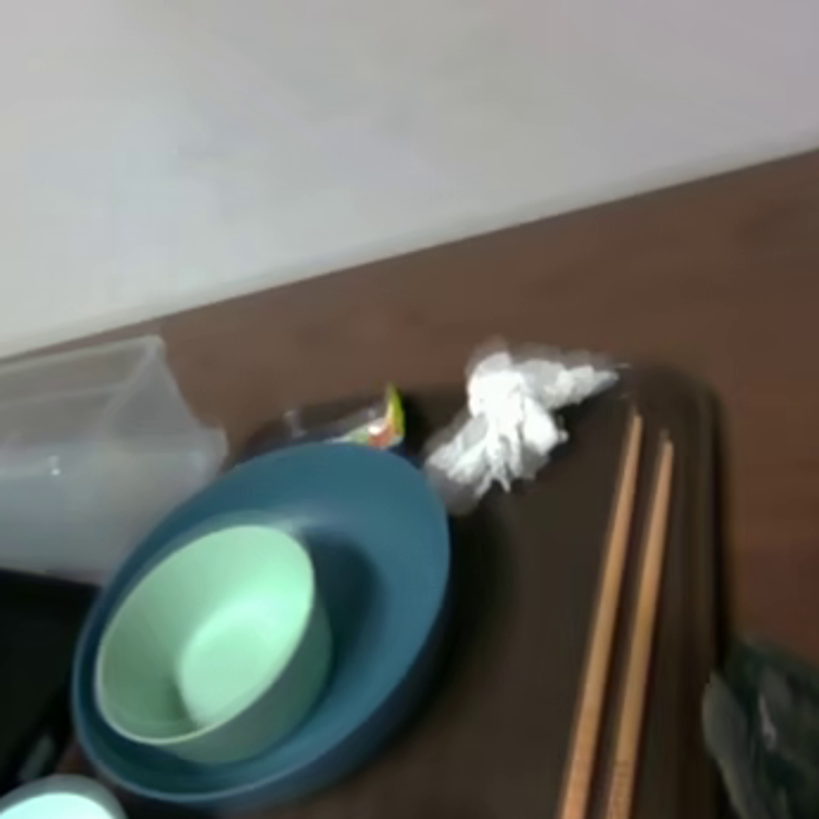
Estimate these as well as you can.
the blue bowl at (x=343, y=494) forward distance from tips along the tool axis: 29.7 centimetres
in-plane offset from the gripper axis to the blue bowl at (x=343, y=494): 0.9 centimetres to the right, then 14.0 centimetres down
